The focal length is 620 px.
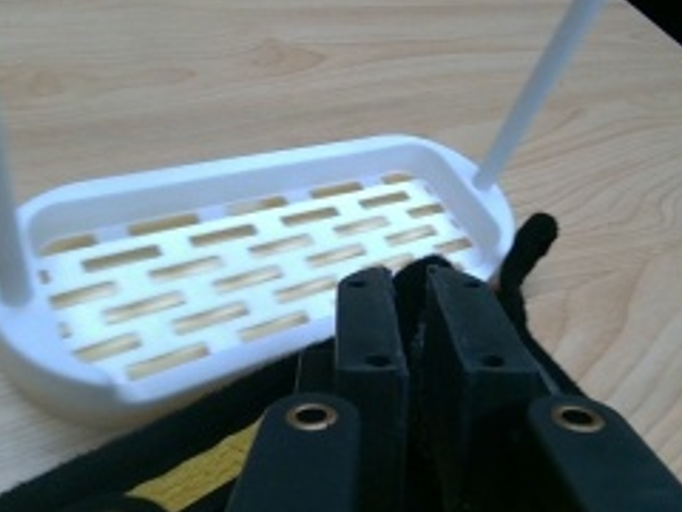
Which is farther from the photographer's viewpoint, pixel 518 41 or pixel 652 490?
pixel 518 41

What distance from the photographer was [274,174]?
0.669 ft

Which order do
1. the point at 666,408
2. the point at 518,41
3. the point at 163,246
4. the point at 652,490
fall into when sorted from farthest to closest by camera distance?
the point at 518,41 → the point at 666,408 → the point at 163,246 → the point at 652,490

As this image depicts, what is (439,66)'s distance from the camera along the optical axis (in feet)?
1.061

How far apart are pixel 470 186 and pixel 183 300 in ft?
0.361

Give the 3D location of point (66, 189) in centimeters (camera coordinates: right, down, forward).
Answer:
(-7.5, -1.8, 16.8)

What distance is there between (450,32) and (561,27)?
0.183 metres

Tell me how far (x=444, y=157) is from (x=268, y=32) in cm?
12.3

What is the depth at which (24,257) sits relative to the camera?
13.3 cm

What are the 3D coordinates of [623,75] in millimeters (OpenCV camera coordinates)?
(176, -112, 385)

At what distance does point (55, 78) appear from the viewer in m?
0.236

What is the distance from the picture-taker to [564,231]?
265mm

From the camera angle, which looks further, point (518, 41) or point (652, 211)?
point (518, 41)

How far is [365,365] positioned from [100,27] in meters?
0.240

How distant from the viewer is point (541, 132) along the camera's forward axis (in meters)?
0.311

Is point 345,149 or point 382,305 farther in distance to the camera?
point 345,149

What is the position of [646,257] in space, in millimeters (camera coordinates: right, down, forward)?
(135, 1, 271)

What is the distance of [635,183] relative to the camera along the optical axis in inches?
12.10

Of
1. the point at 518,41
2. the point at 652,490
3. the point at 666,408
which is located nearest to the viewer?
the point at 652,490

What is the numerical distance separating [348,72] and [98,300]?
17.8 centimetres

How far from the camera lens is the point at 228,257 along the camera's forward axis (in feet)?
0.615

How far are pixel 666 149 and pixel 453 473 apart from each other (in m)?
0.321

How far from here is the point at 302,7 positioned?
1.059 ft
